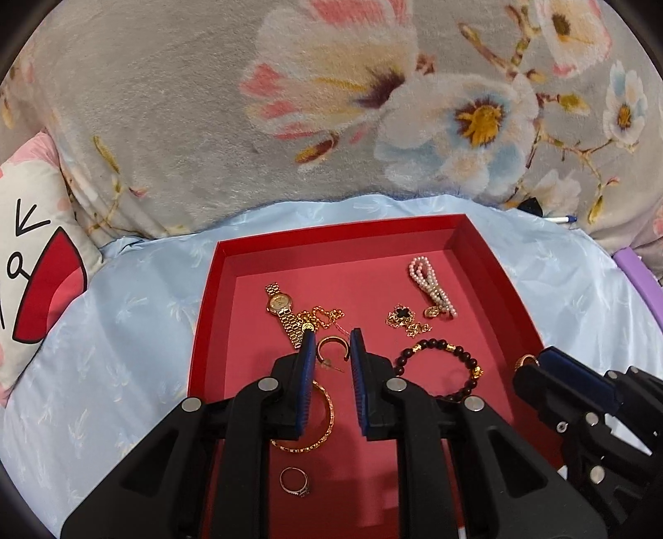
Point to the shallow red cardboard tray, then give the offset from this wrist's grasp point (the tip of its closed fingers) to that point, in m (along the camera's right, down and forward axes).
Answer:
[206,314], offset (-0.093, 0.000, 0.043)

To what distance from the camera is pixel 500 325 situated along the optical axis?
0.18 m

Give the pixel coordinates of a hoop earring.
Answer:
(332, 349)

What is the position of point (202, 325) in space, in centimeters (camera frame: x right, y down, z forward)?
(-9.3, 4.0, 16.3)

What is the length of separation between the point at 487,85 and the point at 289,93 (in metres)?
0.21

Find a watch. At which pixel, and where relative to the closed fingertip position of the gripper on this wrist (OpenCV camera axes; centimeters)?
(283, 309), offset (-4.1, -0.1, 8.2)

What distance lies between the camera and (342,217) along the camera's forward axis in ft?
1.00

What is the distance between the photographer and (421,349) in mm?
188

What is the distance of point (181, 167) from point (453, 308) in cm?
33.6

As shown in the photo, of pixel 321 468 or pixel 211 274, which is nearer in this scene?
pixel 321 468

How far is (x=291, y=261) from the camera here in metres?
0.24

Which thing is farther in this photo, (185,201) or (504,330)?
(185,201)

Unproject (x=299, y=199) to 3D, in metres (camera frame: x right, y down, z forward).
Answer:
(-0.041, -0.091, 0.323)

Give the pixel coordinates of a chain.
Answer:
[323,317]

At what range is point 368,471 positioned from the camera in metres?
0.13

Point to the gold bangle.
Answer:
[327,419]

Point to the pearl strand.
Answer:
[431,285]

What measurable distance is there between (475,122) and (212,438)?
33.9cm

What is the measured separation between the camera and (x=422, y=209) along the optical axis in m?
0.30

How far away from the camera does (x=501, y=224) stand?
27.8cm

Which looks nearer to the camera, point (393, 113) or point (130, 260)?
point (393, 113)

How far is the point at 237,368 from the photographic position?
18.4 centimetres

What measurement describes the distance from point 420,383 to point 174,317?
233 millimetres
